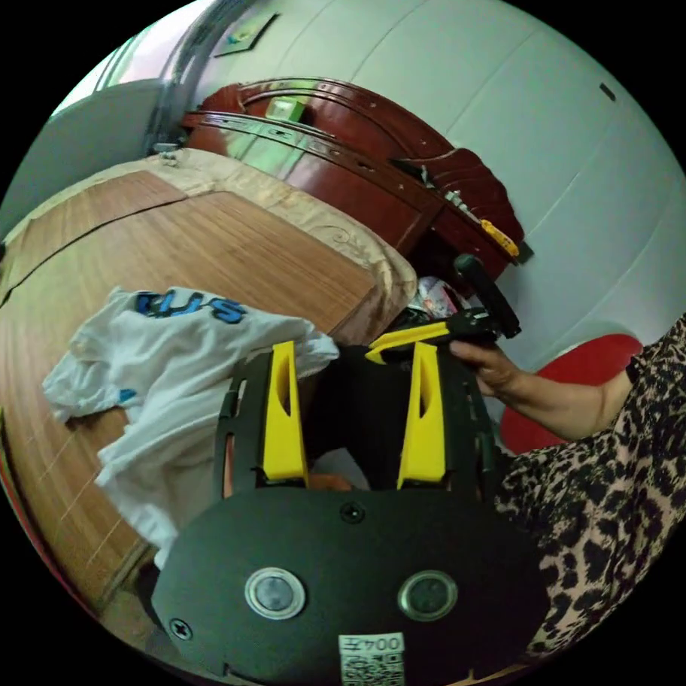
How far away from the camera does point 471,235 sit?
1.128 metres

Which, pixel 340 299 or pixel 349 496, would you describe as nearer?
pixel 349 496

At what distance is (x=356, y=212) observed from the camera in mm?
1228

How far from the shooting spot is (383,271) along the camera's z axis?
1092 mm

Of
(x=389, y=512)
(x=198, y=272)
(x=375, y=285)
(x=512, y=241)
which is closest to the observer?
(x=389, y=512)

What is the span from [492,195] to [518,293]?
2.796 feet

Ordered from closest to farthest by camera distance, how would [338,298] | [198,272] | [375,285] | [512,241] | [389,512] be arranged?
[389,512], [198,272], [338,298], [375,285], [512,241]

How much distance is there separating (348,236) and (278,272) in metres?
0.590

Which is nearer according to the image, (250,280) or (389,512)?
(389,512)

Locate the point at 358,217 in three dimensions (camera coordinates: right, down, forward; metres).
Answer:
(0.091, -0.817, 1.233)

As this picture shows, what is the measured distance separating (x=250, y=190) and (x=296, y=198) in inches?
13.58

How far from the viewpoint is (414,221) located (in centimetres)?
116.4

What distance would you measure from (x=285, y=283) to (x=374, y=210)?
899 millimetres

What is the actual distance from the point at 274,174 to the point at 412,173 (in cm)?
101.1

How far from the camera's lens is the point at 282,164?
1.229m

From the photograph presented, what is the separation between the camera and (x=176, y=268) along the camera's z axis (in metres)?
0.544

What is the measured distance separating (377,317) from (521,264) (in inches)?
58.70

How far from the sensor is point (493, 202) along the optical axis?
1116 mm

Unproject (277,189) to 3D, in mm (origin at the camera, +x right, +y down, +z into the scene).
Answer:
(-462, -1047, 1190)

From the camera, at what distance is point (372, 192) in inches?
46.09

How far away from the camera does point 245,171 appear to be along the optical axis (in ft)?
3.950

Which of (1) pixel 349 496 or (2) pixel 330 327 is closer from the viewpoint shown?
(1) pixel 349 496

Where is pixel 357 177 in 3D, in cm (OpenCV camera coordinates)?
(8.3, -110.3, 116.3)
